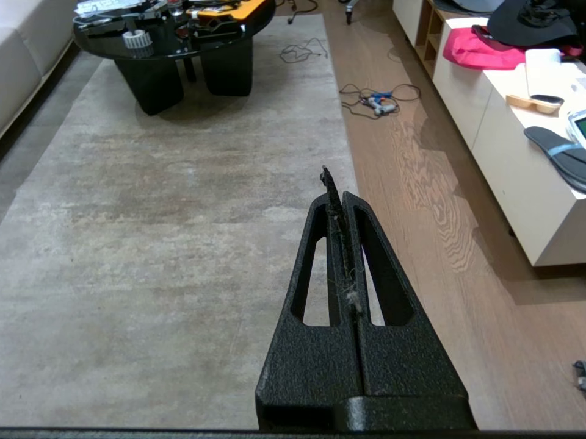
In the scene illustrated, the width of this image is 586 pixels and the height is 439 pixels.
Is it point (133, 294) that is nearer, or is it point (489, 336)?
point (489, 336)

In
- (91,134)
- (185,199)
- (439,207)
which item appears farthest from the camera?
(91,134)

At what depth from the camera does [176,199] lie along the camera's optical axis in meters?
1.615

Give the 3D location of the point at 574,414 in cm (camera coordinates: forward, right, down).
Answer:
(99.0, 73.5, 51.1)

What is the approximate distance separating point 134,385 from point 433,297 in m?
0.937

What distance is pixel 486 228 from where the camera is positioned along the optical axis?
1.432 metres

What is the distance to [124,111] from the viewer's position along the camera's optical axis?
2.076 meters

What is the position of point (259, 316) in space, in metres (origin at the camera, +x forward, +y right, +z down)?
(1.241, -0.104, 0.304)

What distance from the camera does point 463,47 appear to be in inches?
58.36

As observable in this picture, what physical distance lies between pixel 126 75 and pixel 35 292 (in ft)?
3.445

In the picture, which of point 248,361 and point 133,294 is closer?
point 248,361

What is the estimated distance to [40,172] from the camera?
1773 millimetres

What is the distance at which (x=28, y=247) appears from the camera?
1486mm

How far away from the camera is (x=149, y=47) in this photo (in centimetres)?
165.3

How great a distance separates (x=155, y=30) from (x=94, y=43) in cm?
25.6

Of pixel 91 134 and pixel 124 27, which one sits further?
pixel 91 134

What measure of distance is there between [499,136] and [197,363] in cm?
122.0

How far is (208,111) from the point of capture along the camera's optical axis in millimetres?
2035

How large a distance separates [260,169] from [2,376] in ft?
3.667

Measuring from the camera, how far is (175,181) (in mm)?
1690

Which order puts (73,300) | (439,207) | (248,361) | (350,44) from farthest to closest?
(350,44)
(439,207)
(73,300)
(248,361)

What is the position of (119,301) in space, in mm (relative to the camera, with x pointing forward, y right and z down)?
(1307, -567, 270)

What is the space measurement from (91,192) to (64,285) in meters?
0.457
